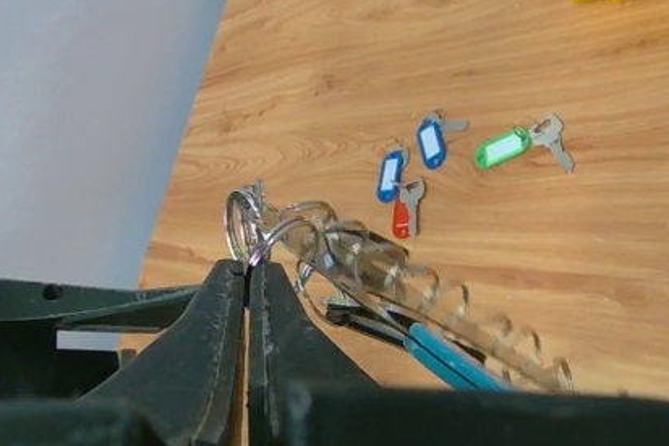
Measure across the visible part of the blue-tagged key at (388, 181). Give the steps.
True size ≈ 5.2 cm
Endpoints: (383, 201), (398, 147)
Size in pixels = sqrt((398 - 383)^2 + (201 - 147)^2) = 56 px
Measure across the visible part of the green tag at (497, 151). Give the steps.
True size ≈ 4.5 cm
Endpoints: (475, 162), (529, 136)
Size in pixels = sqrt((529 - 475)^2 + (162 - 136)^2) = 60 px
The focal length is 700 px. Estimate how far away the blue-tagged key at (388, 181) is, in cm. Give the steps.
Depth = focal length * true size / size in pixels = 700 * 5.2 / 56 = 65.0 cm
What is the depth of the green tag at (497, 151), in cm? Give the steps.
Depth = focal length * true size / size in pixels = 700 * 4.5 / 60 = 52.5 cm
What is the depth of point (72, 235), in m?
0.933
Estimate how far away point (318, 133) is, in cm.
74.0
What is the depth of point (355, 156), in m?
0.680
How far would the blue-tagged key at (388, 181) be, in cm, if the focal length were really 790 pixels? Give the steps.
Depth = focal length * true size / size in pixels = 790 * 5.2 / 56 = 73.4 cm
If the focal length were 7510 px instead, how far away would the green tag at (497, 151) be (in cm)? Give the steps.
Depth = focal length * true size / size in pixels = 7510 * 4.5 / 60 = 563.2 cm
